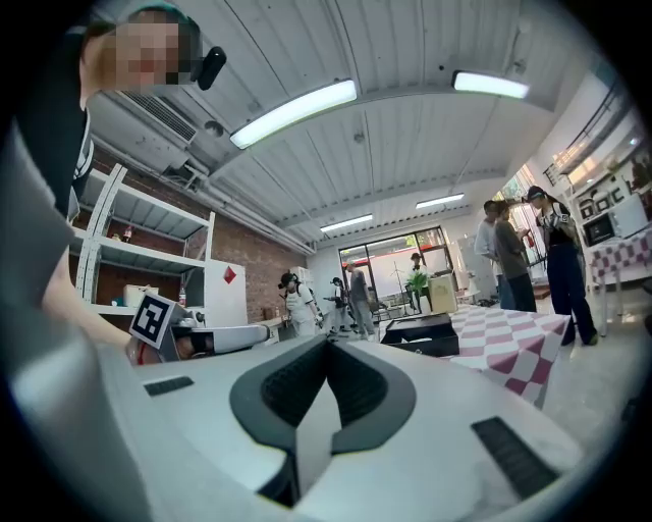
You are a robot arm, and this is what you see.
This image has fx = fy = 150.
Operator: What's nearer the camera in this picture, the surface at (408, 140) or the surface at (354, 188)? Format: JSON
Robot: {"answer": "surface at (408, 140)"}
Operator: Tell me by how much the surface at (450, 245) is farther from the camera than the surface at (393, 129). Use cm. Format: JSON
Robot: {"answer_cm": 224}
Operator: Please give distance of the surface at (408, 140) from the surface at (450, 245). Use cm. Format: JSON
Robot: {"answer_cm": 356}
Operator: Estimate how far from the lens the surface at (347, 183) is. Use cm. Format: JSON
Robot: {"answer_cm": 266}
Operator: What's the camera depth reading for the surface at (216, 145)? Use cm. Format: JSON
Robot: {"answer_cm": 145}
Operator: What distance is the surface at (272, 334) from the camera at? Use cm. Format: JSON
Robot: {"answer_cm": 212}
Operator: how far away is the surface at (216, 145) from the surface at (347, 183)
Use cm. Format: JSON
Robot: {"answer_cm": 217}
